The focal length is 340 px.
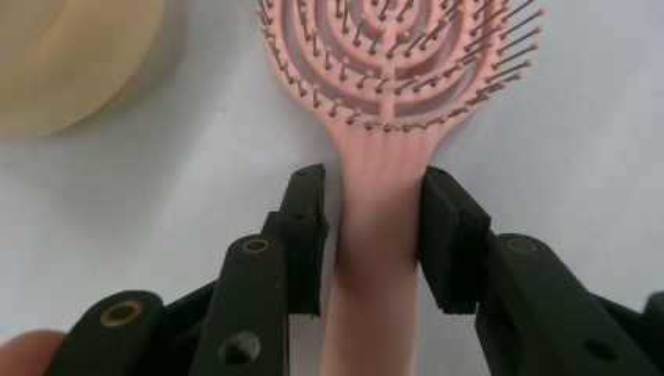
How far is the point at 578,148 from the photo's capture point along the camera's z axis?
0.364ft

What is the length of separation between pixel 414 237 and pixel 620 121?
8.4 centimetres

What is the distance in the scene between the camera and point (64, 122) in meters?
0.09

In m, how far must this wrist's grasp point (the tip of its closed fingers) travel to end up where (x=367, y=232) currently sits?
0.03

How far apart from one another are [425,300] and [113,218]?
0.354 feet

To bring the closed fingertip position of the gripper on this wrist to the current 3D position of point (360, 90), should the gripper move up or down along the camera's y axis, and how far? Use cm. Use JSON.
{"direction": "up", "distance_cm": 2.7}

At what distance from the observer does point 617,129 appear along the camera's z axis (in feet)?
0.36

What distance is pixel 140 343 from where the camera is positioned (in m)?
0.05

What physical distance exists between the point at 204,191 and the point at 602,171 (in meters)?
0.13

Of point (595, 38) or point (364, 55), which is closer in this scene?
point (364, 55)

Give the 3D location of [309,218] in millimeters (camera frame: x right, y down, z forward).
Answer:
(-5, 6, 72)

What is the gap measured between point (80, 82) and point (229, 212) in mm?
53

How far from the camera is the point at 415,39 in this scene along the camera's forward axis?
85 mm

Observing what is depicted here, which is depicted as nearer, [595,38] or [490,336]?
[490,336]

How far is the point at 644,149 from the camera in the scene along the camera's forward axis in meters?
0.11

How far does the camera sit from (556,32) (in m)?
0.11

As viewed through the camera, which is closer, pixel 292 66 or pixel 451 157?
pixel 292 66

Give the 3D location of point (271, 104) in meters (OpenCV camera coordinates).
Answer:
(-0.019, -0.027, 0.110)

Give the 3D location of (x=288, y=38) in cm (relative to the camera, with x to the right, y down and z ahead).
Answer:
(-1.1, -3.8, 8.6)

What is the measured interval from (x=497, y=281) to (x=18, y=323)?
150 mm

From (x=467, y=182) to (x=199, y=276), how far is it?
0.10 meters

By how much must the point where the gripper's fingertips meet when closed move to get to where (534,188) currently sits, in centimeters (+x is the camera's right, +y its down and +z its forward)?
(5.7, -0.2, 0.1)

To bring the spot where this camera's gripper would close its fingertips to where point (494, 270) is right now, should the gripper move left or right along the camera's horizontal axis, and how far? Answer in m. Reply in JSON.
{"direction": "right", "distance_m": 0.022}

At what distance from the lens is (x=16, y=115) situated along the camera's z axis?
0.08m

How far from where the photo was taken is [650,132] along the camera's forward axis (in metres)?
0.11
